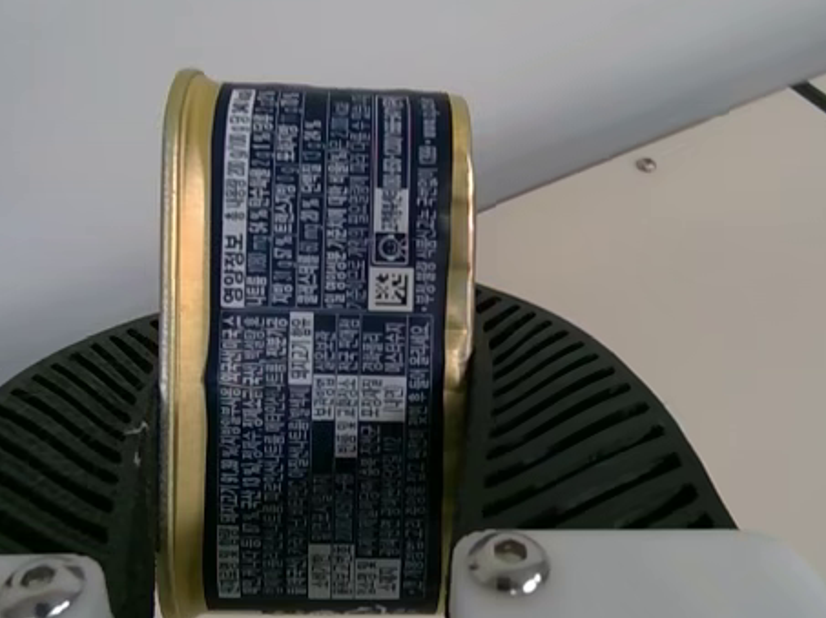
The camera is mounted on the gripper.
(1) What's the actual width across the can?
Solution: 4.5 centimetres.
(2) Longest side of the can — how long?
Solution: 7.9 centimetres.
